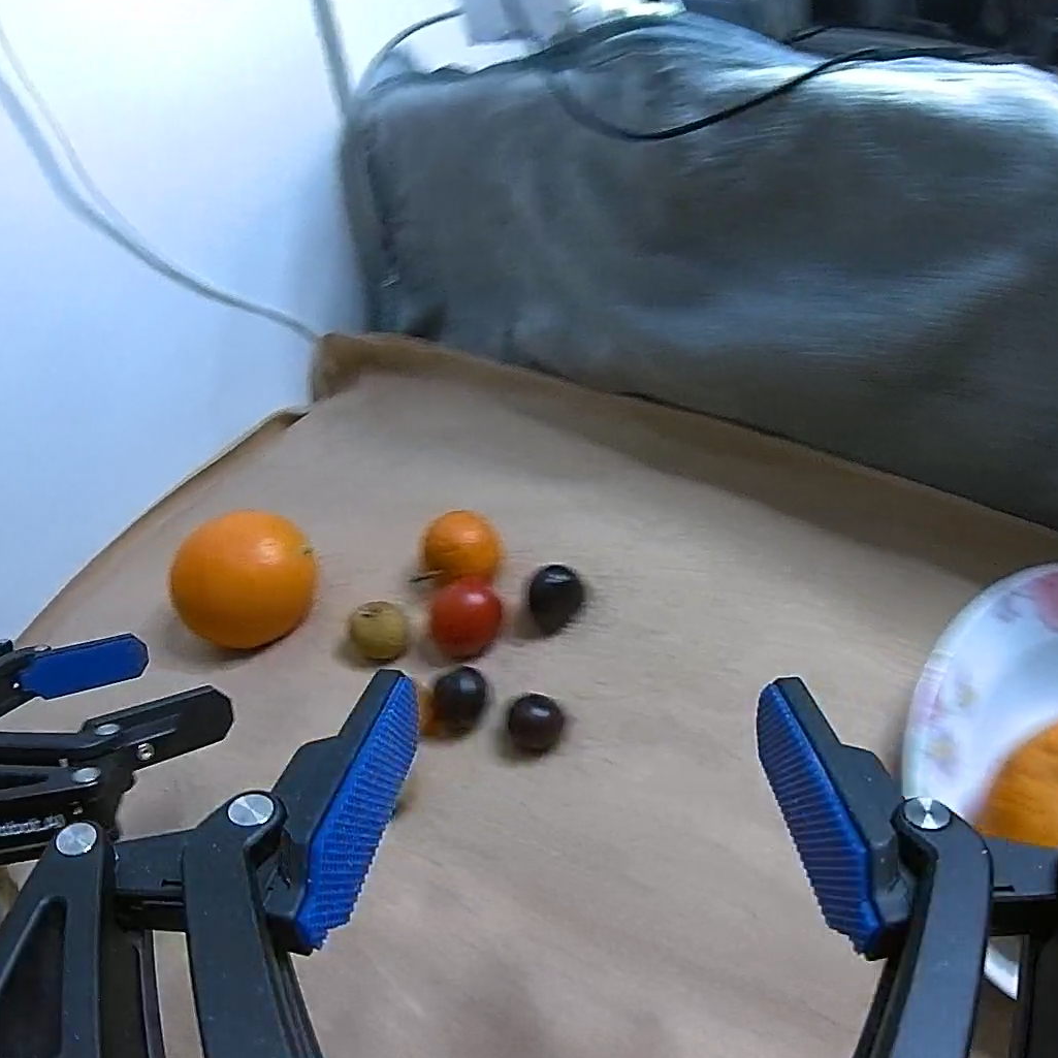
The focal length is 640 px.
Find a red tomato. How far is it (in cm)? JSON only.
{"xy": [465, 618], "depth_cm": 24.9}
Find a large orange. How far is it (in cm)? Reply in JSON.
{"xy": [247, 572], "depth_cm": 25.3}
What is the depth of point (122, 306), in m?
0.288
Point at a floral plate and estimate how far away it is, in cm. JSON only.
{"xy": [1055, 642], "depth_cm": 19.6}
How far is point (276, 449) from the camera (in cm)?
39.2
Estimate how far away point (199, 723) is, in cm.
16.8
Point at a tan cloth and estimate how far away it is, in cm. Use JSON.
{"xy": [585, 982], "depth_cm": 16.0}
